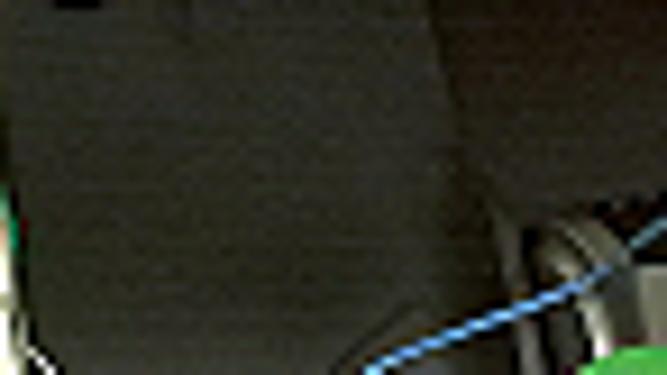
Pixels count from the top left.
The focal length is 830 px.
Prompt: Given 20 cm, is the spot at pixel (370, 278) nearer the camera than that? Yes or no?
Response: no

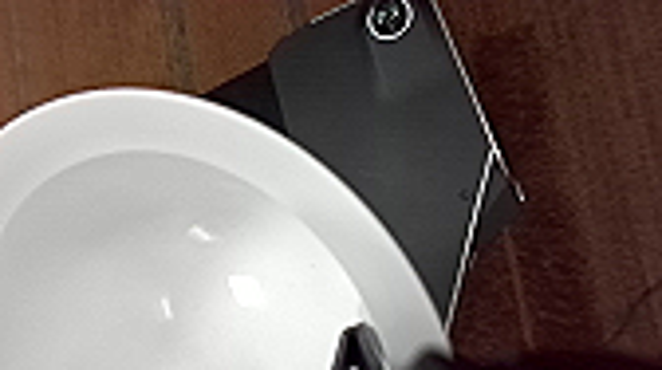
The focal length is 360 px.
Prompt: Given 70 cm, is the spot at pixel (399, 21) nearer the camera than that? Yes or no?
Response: yes

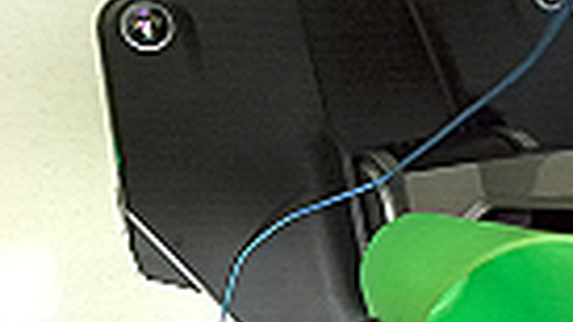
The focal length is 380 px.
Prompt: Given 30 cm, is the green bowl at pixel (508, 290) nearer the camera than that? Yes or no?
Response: yes

